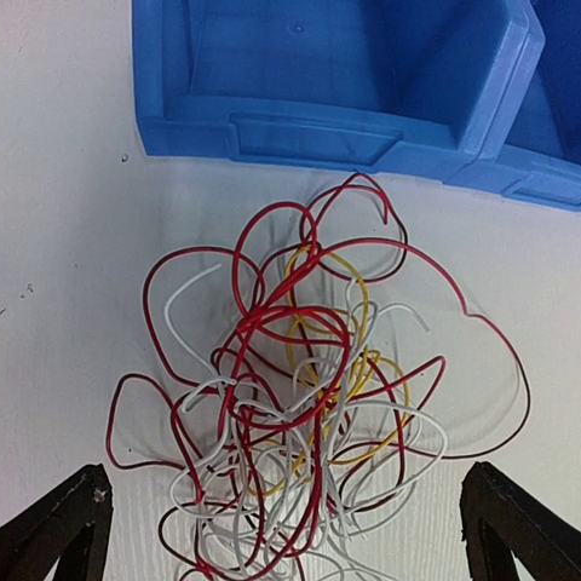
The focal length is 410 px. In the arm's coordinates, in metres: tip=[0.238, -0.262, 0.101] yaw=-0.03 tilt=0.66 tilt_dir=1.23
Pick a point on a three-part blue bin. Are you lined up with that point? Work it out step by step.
Three-part blue bin: pixel (542, 102)
Where the gripper would land, going straight down: (240, 431)
Offset right in the picture ≈ 0.228 m
Offset up in the picture ≈ 0.226 m
Picture right, in the arm's axes = (cos(yaw), sin(yaw)) = (cos(-0.03), sin(-0.03)) = (1.000, -0.030)
Picture up, in the arm's axes = (-sin(yaw), cos(yaw)) = (0.030, 1.000)
Move = offset right · picture right + offset up · picture up = 0.228 · (1.000, -0.030) + 0.226 · (0.030, 1.000) = (0.235, 0.219) m
Target = tip + move = (0.238, -0.262) + (0.235, 0.219) = (0.473, -0.043) m
Length of the move = √(0.235² + 0.219²) = 0.321 m
Lined up (within 0.02 m)? 0.321 ≥ 0.02, so no
